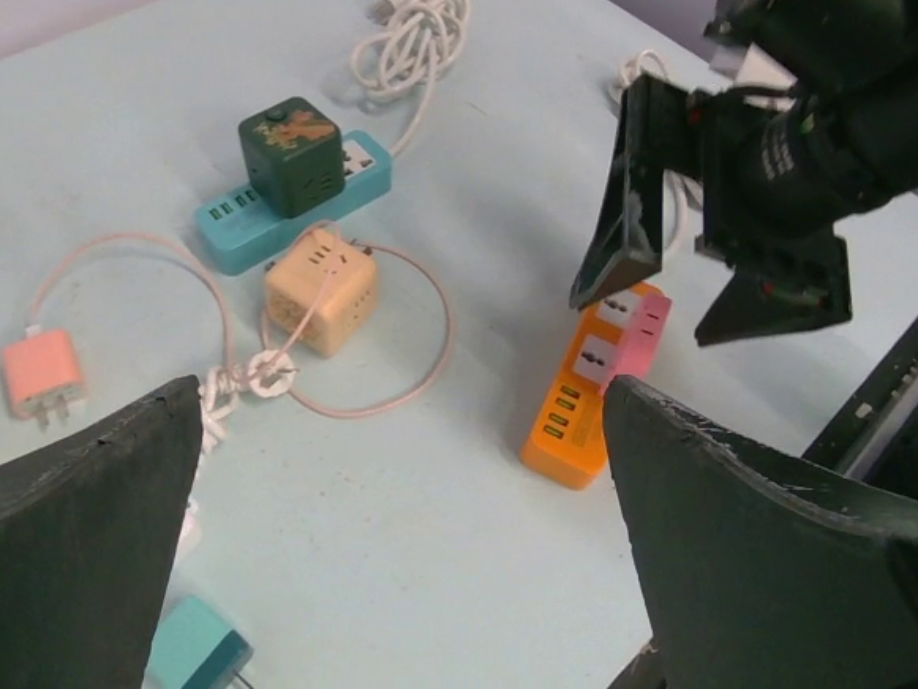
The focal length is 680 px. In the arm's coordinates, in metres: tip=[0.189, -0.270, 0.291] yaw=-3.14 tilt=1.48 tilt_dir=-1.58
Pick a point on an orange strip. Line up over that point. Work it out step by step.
Orange strip: pixel (572, 414)
Where the gripper would land: (368, 631)
Gap right in the image ≈ 0.125 m
Gap up in the image ≈ 0.123 m
Image right, in the arm's axes = (cos(yaw), sin(yaw)) = (cos(-3.14), sin(-3.14)) = (-1.000, -0.002)
Image up, in the arm's axes = (-sin(yaw), cos(yaw)) = (0.002, -1.000)
Move = gap right * image right + gap up * image up = 0.125 * (-1.000, -0.002) + 0.123 * (0.002, -1.000) = (-0.125, -0.123) m
Goal = tip + move = (0.189, -0.270) + (-0.125, -0.123) = (0.064, -0.393) m
Distance to move = sqrt((-0.125)^2 + (-0.123)^2) = 0.175 m
Lined up before moving (within 0.02 m)? 0.175 >= 0.02, so no
